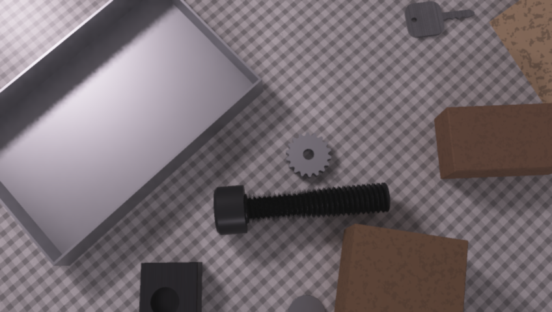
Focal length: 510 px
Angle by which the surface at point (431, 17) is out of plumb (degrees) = 90
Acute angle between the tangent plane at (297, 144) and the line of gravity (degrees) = 89
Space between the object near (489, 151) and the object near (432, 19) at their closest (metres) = 0.061
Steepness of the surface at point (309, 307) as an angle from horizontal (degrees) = 0
